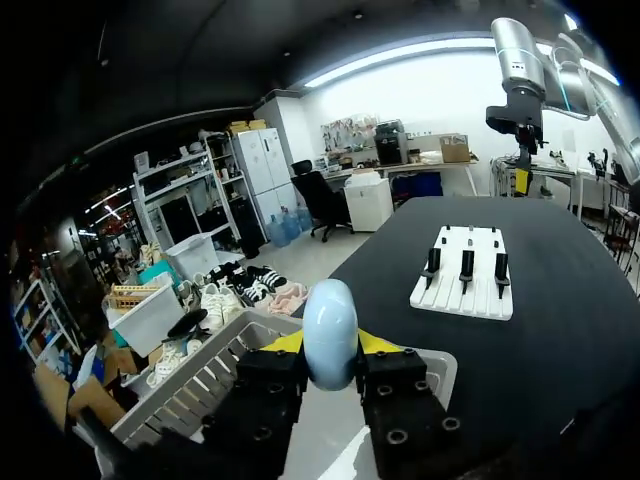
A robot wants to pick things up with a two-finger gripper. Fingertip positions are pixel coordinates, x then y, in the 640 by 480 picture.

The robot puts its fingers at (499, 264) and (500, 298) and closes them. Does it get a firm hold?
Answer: Yes

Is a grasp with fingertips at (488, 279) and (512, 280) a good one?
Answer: Yes

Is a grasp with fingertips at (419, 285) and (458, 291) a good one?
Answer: No

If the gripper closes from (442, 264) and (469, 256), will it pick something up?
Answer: No

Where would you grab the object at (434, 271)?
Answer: [[415, 268], [451, 273]]

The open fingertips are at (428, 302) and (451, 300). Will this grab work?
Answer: No

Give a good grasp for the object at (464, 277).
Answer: [[453, 289], [474, 285]]

